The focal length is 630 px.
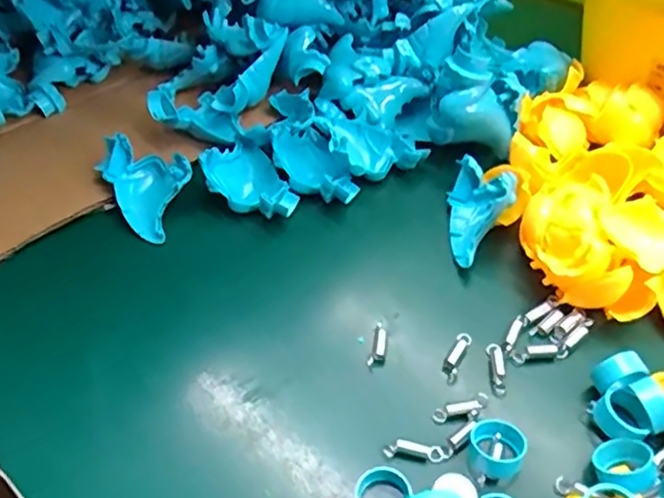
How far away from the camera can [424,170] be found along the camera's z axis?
1.444 feet

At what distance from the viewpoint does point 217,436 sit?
22.75 inches

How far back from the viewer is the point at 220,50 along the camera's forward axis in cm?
46.4

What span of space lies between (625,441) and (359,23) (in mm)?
343

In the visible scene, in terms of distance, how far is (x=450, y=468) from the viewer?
299 millimetres

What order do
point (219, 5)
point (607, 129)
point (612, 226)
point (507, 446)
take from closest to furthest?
point (507, 446), point (612, 226), point (607, 129), point (219, 5)

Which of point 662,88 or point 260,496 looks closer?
point 662,88

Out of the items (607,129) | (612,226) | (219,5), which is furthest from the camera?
(219,5)

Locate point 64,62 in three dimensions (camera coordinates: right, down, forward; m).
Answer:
(-0.205, -0.143, 0.482)

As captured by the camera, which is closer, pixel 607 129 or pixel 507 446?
pixel 507 446

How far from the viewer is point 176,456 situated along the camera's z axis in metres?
0.59

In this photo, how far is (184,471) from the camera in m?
0.59

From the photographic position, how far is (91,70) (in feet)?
1.64

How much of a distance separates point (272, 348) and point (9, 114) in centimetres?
27.7

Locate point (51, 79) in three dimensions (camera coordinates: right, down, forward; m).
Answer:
(-0.217, -0.130, 0.485)

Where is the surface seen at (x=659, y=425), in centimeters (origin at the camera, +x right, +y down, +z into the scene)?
(15.1, 8.1, 29.0)

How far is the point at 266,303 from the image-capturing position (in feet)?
1.70

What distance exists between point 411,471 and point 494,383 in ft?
0.21

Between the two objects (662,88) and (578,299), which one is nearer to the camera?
(578,299)

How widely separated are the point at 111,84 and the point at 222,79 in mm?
99

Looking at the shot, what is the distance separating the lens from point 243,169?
1.400 ft

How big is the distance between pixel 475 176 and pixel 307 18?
182mm

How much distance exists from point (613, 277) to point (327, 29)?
0.28 m
